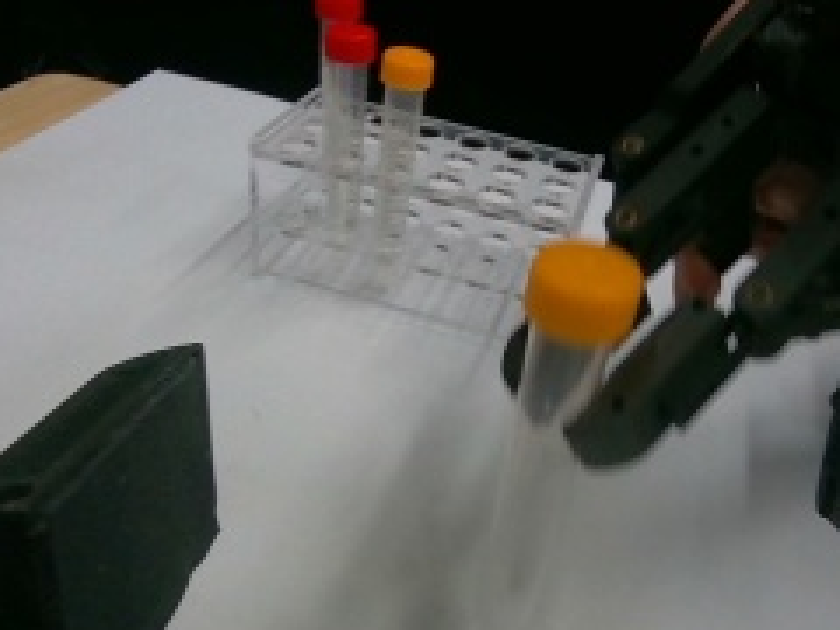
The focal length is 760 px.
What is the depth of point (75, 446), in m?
0.078
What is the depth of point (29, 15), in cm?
127.7
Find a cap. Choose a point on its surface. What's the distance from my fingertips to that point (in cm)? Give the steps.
Where the fingertips would meet: at (512, 412), depth ≈ 11.4 cm
Cap: at (586, 288), depth ≈ 13.6 cm
Forward = object depth − fingertip depth = 13.6 − 11.4 = 2.2 cm
Right of the fingertips ≈ 1.5 cm
Down from the fingertips ≈ -2.1 cm
Distance = √(forward² + right² + down²) = √(2.2² + 1.5² + (-2.1)²) = 3.4 cm
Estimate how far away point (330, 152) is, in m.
0.343
